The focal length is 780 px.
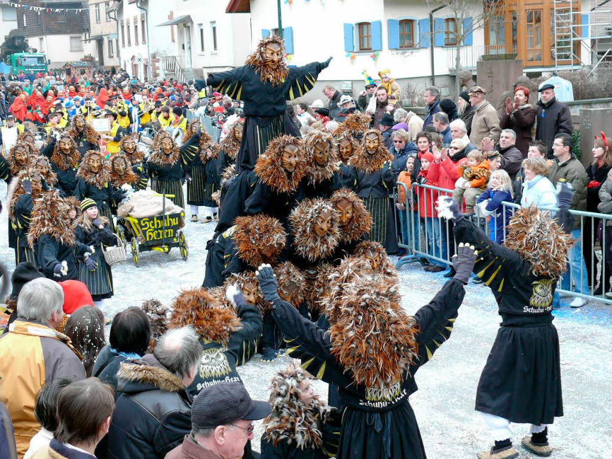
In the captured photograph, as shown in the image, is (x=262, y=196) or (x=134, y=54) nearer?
(x=262, y=196)

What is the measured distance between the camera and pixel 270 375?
24.9 feet

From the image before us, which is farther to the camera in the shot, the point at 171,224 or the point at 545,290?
the point at 171,224

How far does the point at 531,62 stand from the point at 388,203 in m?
21.6

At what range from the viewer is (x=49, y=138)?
15023mm

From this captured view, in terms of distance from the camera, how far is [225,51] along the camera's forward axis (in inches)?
1631

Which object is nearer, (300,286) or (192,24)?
(300,286)

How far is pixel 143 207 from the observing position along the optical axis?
39.7 feet

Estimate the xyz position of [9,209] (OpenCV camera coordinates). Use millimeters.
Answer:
(-3934, -270, 10391)

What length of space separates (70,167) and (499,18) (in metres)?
22.1

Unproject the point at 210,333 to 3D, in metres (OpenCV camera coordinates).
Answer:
(-0.58, 0.63, 4.76)

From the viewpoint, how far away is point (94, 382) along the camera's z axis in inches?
139

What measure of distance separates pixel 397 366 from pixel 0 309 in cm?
429

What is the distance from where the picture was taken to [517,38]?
99.2 feet

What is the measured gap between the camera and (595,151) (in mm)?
9156

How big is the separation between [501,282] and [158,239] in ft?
24.7

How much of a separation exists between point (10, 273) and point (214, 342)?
25.5 feet

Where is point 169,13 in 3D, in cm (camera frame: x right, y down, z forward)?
(-878, -1387, 5028)

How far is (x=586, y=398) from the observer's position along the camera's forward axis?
667 cm

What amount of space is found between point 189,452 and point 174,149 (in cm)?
1101

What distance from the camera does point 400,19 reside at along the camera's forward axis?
98.7 ft

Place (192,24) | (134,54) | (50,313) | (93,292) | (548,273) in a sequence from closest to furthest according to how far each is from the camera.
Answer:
1. (50,313)
2. (548,273)
3. (93,292)
4. (192,24)
5. (134,54)

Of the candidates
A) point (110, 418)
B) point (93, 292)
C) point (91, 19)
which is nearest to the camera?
point (110, 418)
